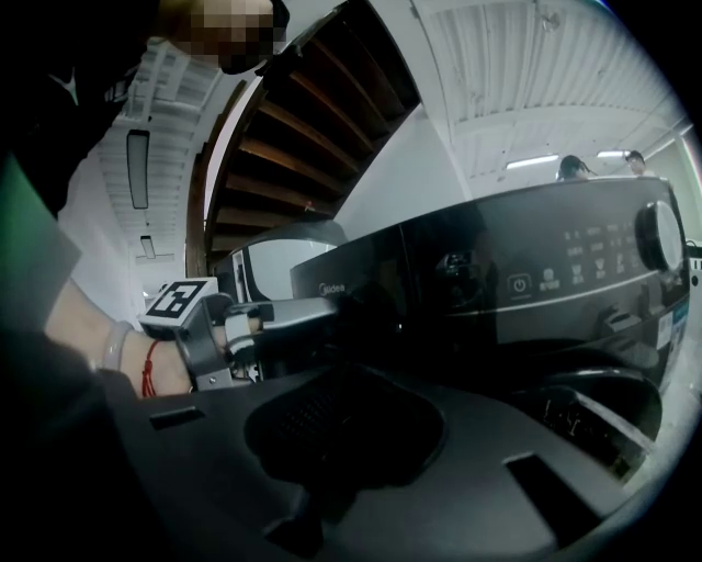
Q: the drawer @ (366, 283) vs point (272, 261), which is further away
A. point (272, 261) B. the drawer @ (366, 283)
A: A. point (272, 261)
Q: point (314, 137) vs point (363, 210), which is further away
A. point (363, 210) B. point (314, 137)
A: A. point (363, 210)
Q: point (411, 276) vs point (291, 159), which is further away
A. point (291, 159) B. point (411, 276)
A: A. point (291, 159)
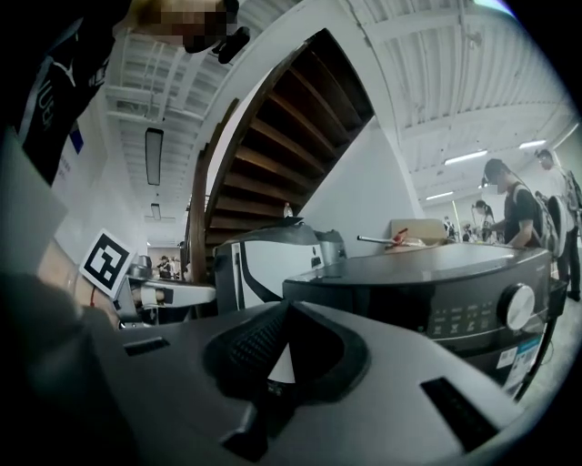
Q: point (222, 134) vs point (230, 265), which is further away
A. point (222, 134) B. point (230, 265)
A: A. point (222, 134)
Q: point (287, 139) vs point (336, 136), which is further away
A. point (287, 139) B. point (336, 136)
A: B. point (336, 136)
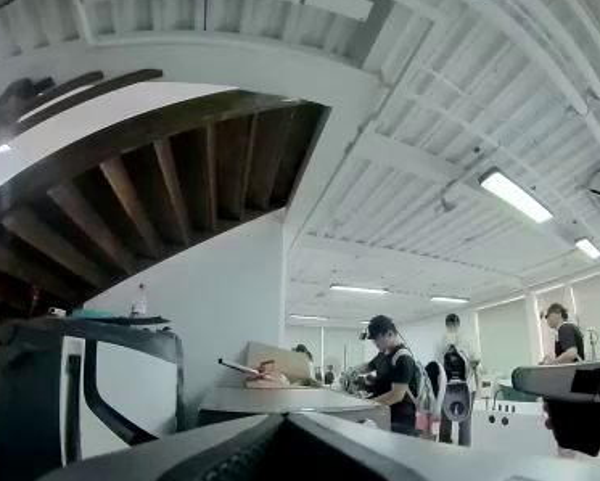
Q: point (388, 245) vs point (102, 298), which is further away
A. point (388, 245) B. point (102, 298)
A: A. point (388, 245)
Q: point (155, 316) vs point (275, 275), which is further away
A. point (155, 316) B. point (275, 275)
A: B. point (275, 275)
